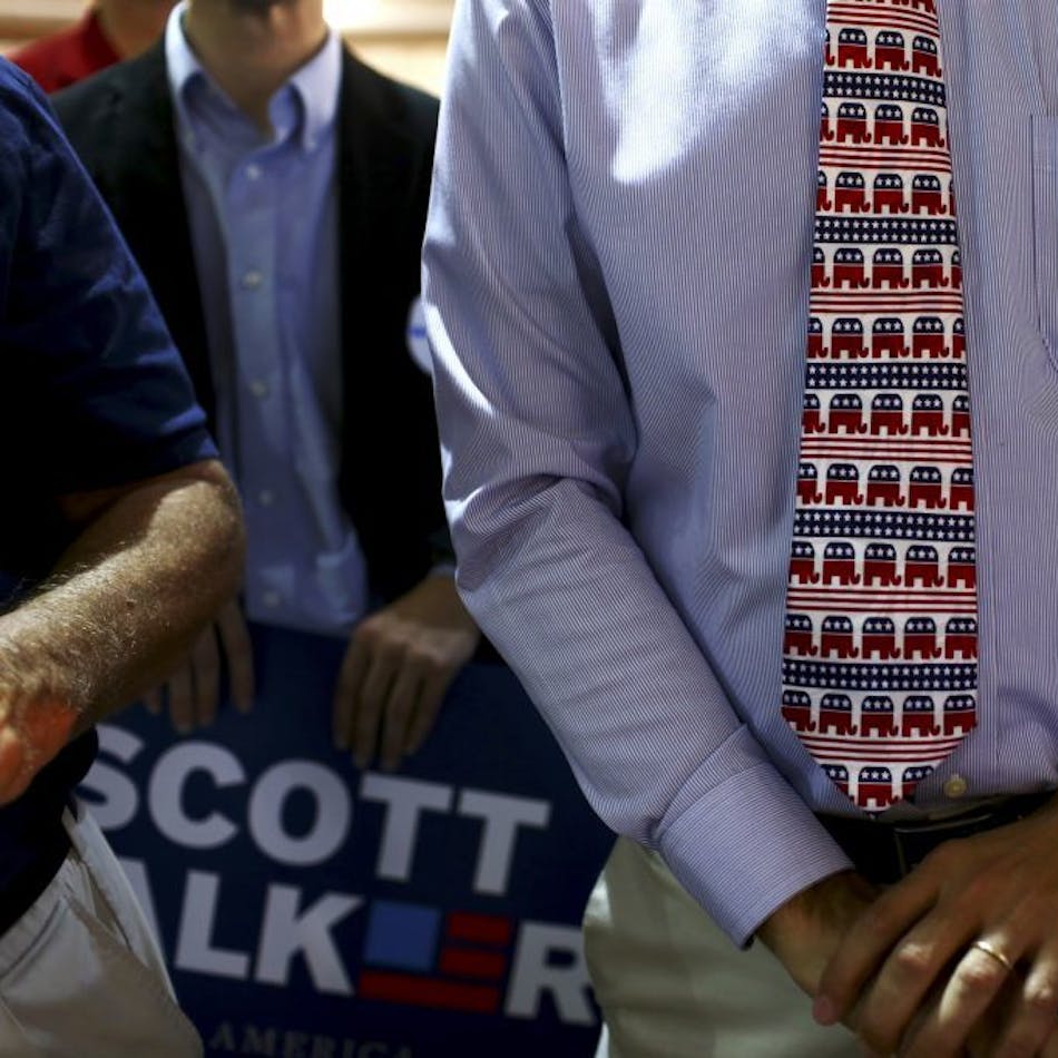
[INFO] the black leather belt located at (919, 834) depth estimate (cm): 134.6
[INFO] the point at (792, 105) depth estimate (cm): 132.2
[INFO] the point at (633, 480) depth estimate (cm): 139.2
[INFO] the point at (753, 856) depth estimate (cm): 130.3
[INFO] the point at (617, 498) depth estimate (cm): 139.3
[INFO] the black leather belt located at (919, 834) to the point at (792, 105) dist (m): 0.364
